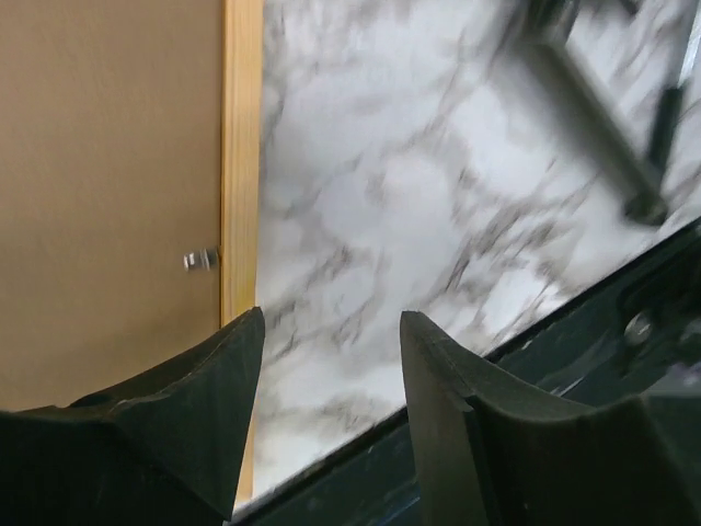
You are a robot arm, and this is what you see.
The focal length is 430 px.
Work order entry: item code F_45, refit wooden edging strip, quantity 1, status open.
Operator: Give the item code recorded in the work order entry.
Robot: The item code is F_45.
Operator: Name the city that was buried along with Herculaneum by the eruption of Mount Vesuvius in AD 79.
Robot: The city was Pompeii.
Operator: From where this photo was taken, how far away is the point at [570, 329]? Use meters.
Robot: Approximately 0.333 meters.
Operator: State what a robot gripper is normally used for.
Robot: A robot gripper is normally used to grasp, hold and move objects.
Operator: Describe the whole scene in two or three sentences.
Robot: Two dark gripper fingers reach in from the bottom of the view over a white surface with grey marble-like veining. On the left lies a flat brown board edged with a light wooden strip and holding a small metal tab. Blurry dark and metallic items sit toward the upper right, with a dark edge running along the lower right.
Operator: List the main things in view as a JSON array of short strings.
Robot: ["brown board", "light wooden strip", "small metal tab", "white marble-patterned surface", "two dark gripper fingers", "blurry dark and metallic items"]
